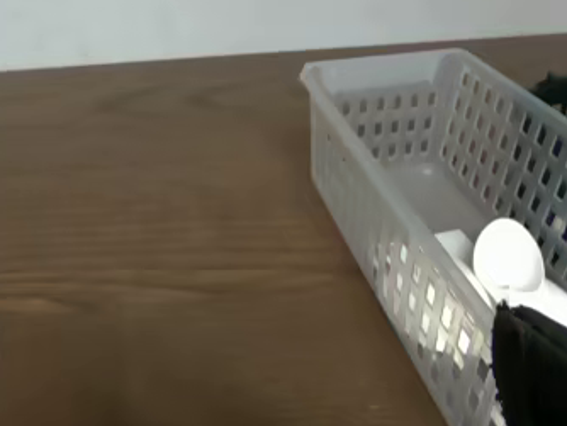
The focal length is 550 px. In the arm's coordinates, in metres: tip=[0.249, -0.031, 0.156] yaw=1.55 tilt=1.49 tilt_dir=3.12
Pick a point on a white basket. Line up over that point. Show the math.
White basket: at (426, 175)
Going straight down, the gripper lands: below the image
Error right in the image ≈ 0.150 m
Error up in the image ≈ 0.283 m
Image right, in the arm's axes = (cos(yaw), sin(yaw)) = (cos(1.55), sin(1.55)) = (0.021, 1.000)
Image up, in the arm's axes = (-sin(yaw), cos(yaw)) = (-1.000, 0.021)
Move = error right × image right + error up × image up = 0.150 × (0.021, 1.000) + 0.283 × (-1.000, 0.021) = (-0.280, 0.156) m
New position = tip + move = (0.249, -0.031) + (-0.280, 0.156) = (-0.031, 0.125) m
Distance to move = √((-0.280)² + 0.156²) = 0.321 m
Lined up before the move (within 0.02 m)? 0.321 ≥ 0.02, so no
